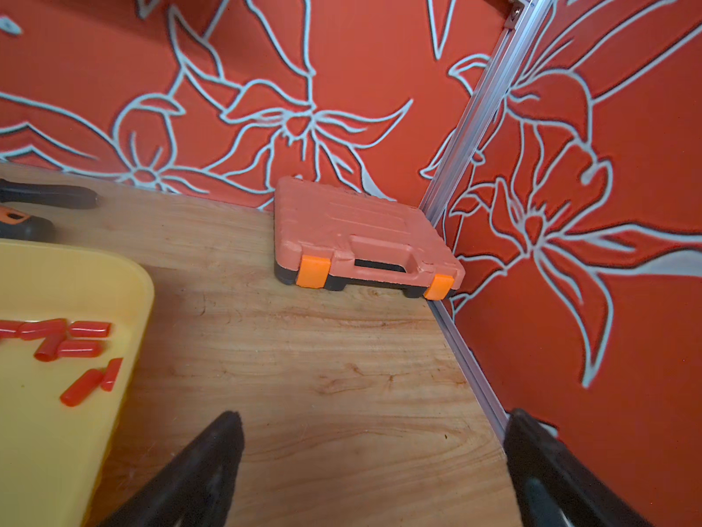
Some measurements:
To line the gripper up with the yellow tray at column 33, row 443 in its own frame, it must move 8.6 centimeters down.
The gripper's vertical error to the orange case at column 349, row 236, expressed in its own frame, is 6.8 centimeters down.
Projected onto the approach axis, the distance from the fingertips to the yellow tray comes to 4.8 centimeters.
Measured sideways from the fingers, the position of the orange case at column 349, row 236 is 3.6 centimeters to the left.
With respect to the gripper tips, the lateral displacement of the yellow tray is 20.6 centimeters to the left.
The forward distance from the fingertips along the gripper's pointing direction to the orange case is 30.6 centimeters.
